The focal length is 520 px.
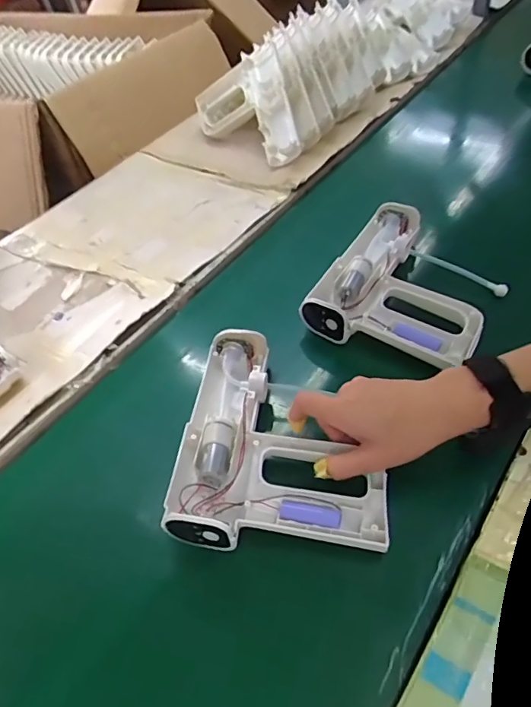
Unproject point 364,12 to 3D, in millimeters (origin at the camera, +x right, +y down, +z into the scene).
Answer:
(190, -658, 1001)

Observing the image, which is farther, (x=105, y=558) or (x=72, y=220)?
(x=72, y=220)

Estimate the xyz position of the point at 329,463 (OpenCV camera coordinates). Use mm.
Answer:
(53, 91, 428)

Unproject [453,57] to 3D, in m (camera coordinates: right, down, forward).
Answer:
(0.372, -0.585, 1.025)

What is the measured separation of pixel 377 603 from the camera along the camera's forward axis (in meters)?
0.776

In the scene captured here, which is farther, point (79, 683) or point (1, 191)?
point (1, 191)

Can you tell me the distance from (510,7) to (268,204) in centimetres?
76.9

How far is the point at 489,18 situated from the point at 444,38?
0.428 feet

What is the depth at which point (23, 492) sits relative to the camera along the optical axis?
68.9cm

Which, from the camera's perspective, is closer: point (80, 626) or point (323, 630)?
point (80, 626)

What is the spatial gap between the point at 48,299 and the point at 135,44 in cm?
75.4

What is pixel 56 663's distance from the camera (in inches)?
25.48

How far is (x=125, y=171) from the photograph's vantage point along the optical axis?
887 mm

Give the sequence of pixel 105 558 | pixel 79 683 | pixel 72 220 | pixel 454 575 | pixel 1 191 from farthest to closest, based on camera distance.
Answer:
1. pixel 1 191
2. pixel 72 220
3. pixel 105 558
4. pixel 79 683
5. pixel 454 575

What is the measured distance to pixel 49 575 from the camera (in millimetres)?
684

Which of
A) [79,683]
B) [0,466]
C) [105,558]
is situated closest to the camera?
[0,466]

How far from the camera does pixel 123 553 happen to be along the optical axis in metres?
0.729

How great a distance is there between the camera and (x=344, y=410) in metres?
0.414

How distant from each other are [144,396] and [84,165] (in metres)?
0.449

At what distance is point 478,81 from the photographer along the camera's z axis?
121.5 cm

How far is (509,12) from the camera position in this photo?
1066mm

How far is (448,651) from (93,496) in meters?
0.526

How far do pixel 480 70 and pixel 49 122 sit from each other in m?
0.930
